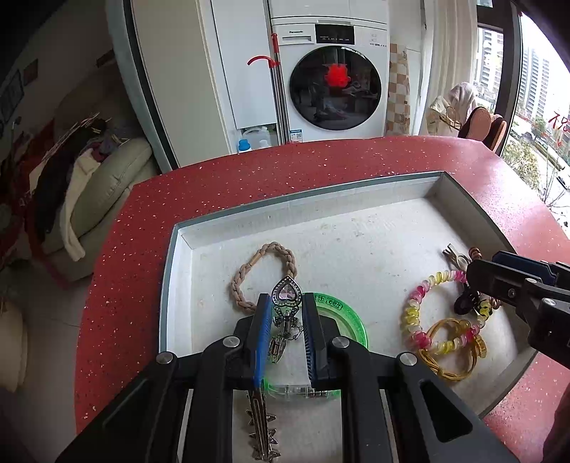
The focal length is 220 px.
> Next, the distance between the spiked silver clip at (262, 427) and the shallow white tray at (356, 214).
7.7 inches.
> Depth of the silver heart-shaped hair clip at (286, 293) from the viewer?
5.1 inches.
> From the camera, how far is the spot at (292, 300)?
4.9 inches.
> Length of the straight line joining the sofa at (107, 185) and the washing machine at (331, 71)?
42.8 inches.
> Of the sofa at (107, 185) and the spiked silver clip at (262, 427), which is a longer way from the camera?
The sofa.
